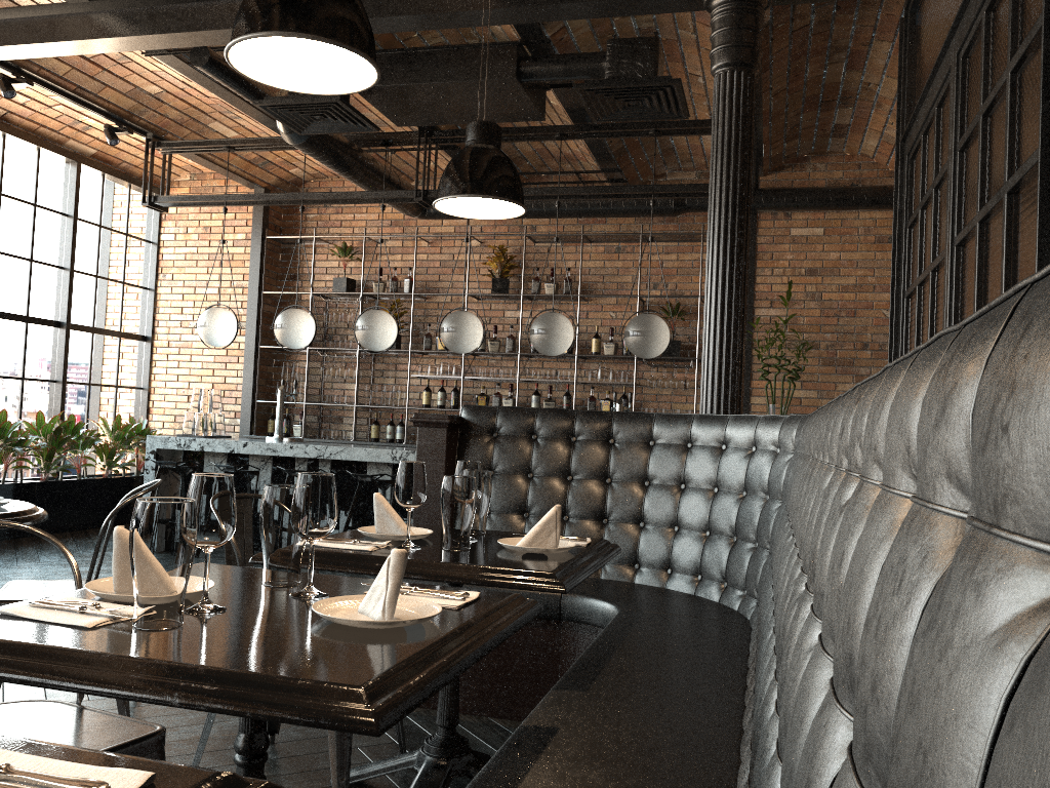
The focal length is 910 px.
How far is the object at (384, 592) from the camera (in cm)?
164.2
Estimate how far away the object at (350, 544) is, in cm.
256.9
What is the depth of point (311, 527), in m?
1.773
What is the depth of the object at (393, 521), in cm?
281.6
